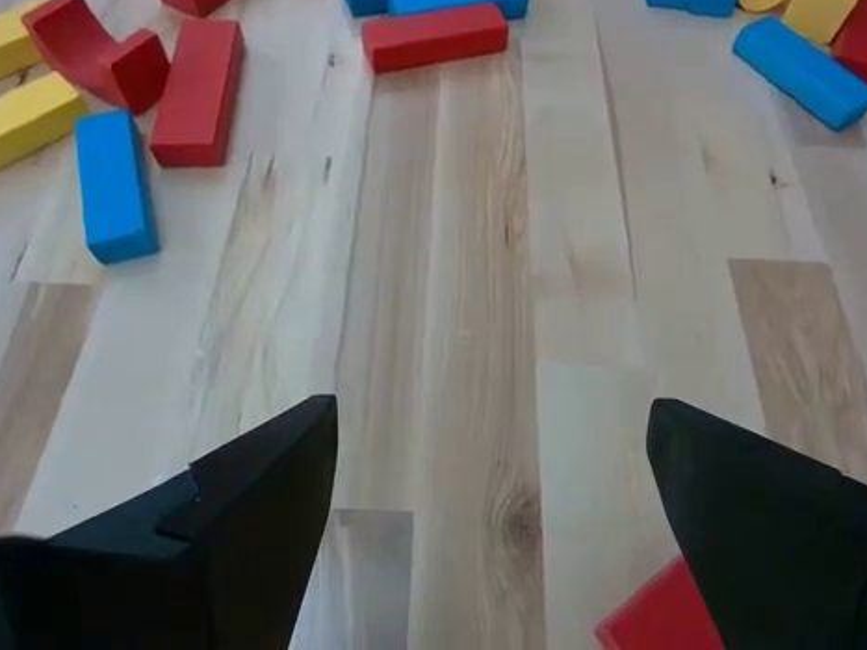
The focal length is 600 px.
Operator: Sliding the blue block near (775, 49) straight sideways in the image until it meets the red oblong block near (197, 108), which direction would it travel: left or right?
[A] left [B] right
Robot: A
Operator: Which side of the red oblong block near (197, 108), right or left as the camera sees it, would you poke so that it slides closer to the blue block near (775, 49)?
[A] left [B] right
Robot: A
